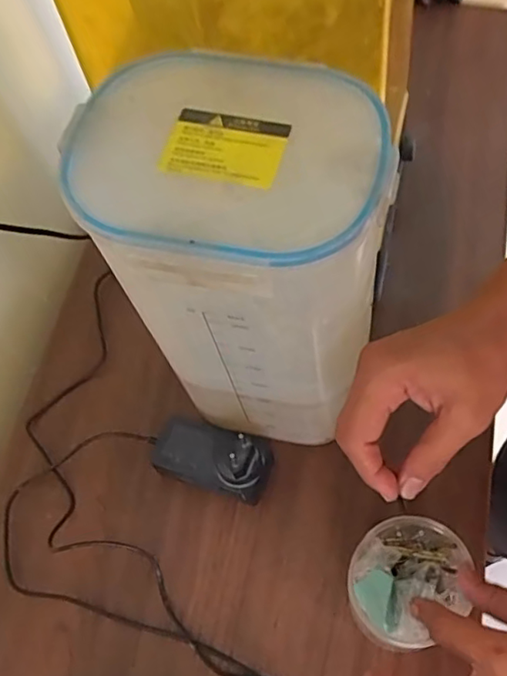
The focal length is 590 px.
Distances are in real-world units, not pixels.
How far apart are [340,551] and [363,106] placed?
34.0 centimetres

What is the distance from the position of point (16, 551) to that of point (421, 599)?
0.347m

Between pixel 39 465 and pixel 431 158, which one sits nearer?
pixel 39 465

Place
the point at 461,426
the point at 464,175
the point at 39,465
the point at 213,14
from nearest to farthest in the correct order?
the point at 461,426 → the point at 213,14 → the point at 39,465 → the point at 464,175

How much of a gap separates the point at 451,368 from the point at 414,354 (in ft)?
0.076

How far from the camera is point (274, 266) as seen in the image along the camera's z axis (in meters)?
0.316

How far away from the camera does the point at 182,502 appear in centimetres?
53.3

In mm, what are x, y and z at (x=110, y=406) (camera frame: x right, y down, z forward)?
(-135, 74, 603)

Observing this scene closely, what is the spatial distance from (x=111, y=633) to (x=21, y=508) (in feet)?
0.454

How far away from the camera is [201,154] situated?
35.7 cm

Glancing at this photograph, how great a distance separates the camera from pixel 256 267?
0.316 metres

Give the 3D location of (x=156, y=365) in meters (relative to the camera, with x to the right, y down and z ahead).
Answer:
(-0.091, 0.034, 0.612)

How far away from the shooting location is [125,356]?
24.54 inches

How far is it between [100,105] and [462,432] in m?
0.281

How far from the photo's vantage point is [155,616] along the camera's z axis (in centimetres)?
48.2

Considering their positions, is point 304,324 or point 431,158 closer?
point 304,324

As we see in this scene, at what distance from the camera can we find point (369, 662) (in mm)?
437

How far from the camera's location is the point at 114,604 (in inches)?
19.34

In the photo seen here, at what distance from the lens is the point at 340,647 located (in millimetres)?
447

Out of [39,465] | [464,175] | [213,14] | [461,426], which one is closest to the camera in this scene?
[461,426]

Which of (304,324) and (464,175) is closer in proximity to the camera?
(304,324)

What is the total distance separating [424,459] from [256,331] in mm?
134

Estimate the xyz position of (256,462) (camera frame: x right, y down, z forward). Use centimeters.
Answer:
(0.5, 11.0, 49.9)
